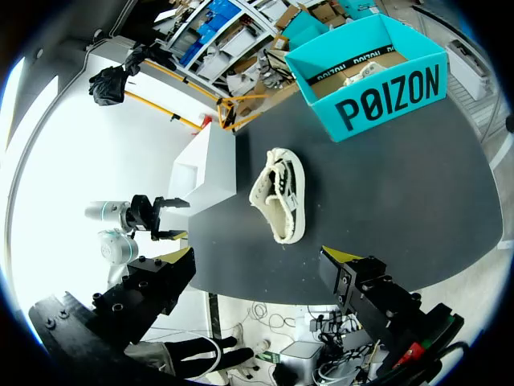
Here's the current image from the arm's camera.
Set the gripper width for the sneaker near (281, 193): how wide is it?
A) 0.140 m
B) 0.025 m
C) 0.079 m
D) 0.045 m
A) 0.140 m
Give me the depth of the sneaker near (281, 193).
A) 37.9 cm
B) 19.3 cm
A) 37.9 cm
